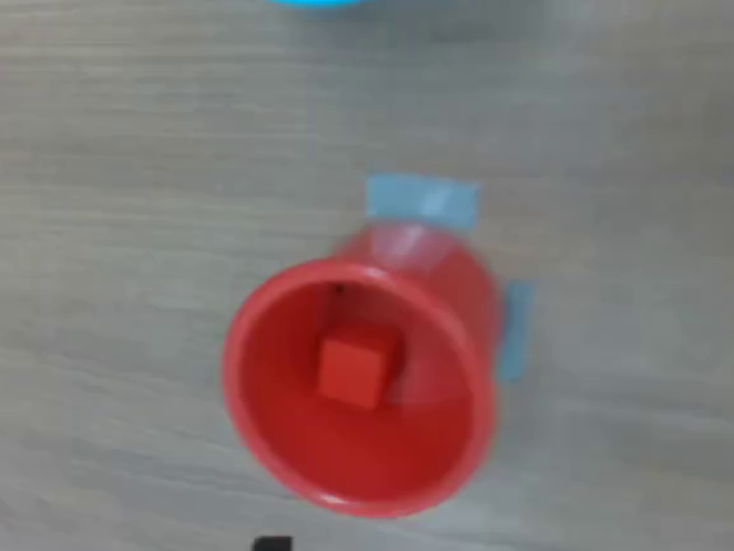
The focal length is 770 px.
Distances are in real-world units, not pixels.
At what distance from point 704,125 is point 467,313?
0.336 ft

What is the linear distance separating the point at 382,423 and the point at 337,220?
0.084 metres

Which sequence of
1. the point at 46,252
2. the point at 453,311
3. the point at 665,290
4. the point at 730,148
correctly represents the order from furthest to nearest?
the point at 46,252 → the point at 665,290 → the point at 730,148 → the point at 453,311

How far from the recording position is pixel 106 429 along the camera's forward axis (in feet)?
1.313

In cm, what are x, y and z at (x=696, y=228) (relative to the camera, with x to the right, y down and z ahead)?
(11.5, -1.6, 27.7)

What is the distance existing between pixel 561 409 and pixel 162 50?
0.216 metres

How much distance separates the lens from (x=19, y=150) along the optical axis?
13.88 inches

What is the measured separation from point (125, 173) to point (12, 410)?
0.535ft

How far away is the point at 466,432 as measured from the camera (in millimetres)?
263

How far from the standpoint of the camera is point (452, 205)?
30.0 cm

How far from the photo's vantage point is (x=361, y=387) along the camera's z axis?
0.307 meters

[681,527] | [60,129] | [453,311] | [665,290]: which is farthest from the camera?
[60,129]

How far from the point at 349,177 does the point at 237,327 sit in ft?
0.273

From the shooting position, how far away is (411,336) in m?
0.319

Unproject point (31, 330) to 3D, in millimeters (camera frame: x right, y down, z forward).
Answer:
(-169, 28, 391)

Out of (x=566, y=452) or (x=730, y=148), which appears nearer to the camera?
(x=730, y=148)

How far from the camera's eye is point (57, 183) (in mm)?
353

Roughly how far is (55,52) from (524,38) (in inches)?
7.62

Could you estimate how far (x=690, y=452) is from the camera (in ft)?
1.009

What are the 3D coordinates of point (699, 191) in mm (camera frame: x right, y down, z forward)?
(114, -29, 272)

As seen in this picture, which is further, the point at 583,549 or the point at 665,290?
the point at 583,549

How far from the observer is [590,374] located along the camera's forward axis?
308mm
